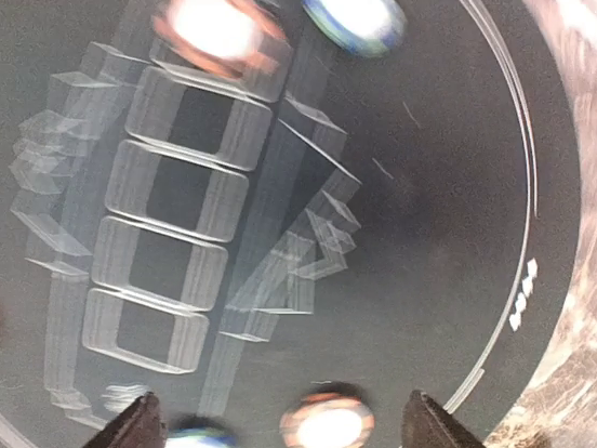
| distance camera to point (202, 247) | 16.8 centimeters. |
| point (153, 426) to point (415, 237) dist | 14.6 centimeters. |
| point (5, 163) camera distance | 15.1 centimeters. |
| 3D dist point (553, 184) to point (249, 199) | 18.3 centimeters. |
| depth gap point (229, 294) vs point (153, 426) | 8.8 centimeters. |
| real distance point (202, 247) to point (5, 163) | 11.8 centimeters. |
